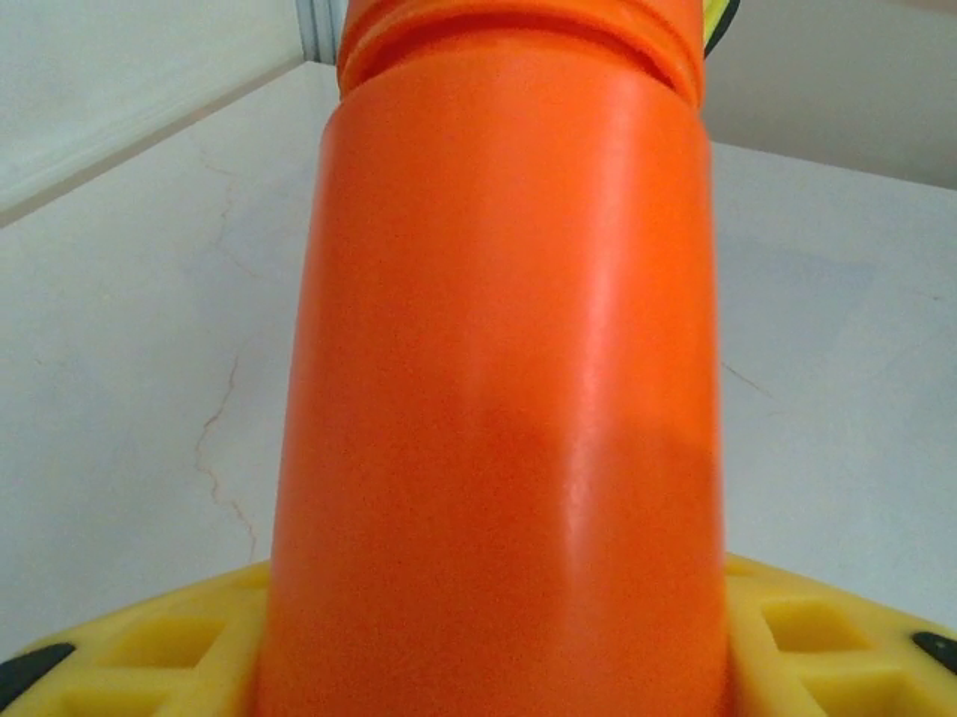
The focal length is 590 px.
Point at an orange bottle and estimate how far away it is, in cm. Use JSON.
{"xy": [497, 545], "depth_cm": 5.1}
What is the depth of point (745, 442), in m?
0.287
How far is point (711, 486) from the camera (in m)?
0.063
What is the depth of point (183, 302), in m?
0.341
